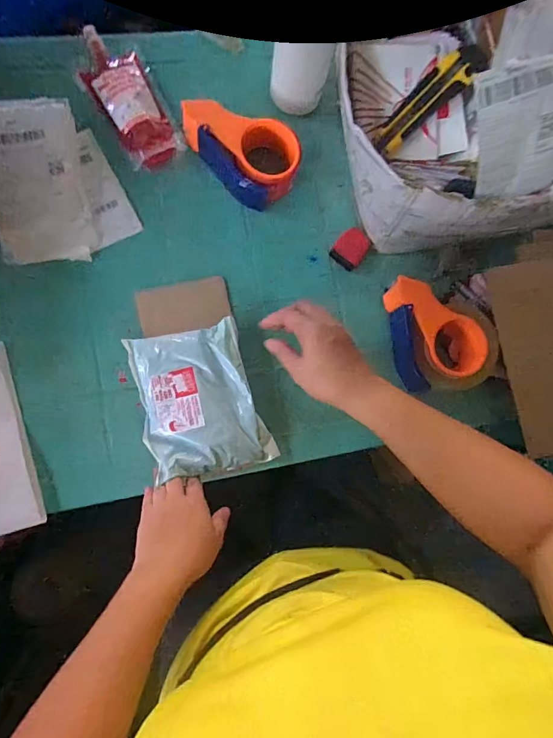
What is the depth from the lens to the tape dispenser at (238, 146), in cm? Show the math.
Edge pixels: (185, 141), (300, 142)
Physical size across the view: about 15.2 cm
Apparent size = sqrt((300 - 185)^2 + (142 - 141)^2) = 115 px
Focal length: about 420 px
Depth = focal length * physical size / apparent size = 420 * 15.2 / 115 = 55.5 cm
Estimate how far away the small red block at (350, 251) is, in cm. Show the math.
Edge pixels: (364, 231), (337, 263)
Physical size across the view: about 5.7 cm
Apparent size = sqrt((364 - 337)^2 + (263 - 231)^2) = 42 px
Depth = focal length * physical size / apparent size = 420 * 5.7 / 42 = 57.0 cm
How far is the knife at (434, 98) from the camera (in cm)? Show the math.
Edge pixels: (377, 151), (481, 47)
Physical size across the view: about 17.0 cm
Apparent size = sqrt((481 - 377)^2 + (151 - 47)^2) = 147 px
Depth = focal length * physical size / apparent size = 420 * 17.0 / 147 = 48.6 cm
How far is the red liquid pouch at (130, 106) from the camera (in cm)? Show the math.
Edge pixels: (84, 26), (171, 159)
Physical size across the view: about 20.7 cm
Apparent size = sqrt((171 - 84)^2 + (159 - 26)^2) = 159 px
Depth = focal length * physical size / apparent size = 420 * 20.7 / 159 = 54.7 cm
